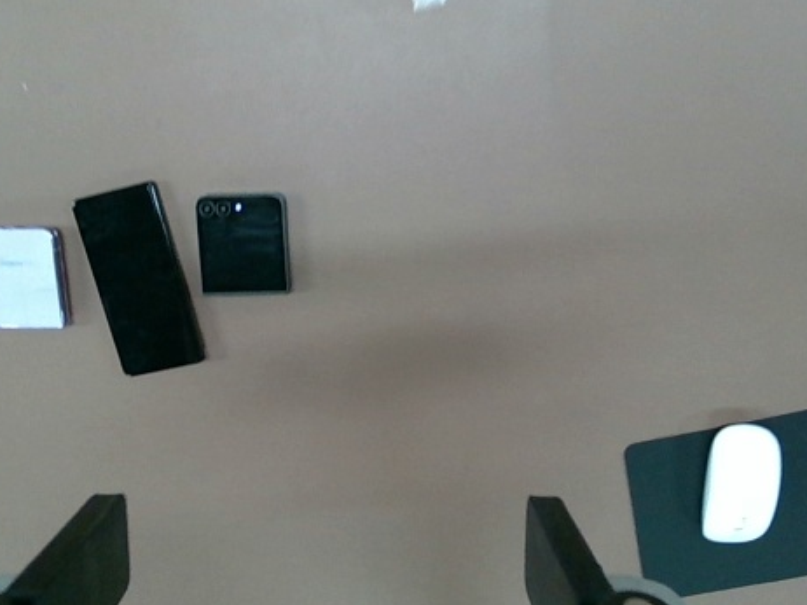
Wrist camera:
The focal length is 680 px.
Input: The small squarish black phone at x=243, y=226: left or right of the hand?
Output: Left.
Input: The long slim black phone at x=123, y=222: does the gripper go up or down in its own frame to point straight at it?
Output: Up.
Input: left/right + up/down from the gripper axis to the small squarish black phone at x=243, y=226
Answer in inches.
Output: Left 3.7 inches, then up 2.0 inches.
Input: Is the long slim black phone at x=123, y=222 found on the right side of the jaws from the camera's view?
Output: No.
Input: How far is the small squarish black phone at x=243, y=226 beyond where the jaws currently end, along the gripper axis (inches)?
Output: 15.7 inches.
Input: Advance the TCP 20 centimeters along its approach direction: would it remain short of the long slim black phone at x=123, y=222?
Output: Yes.
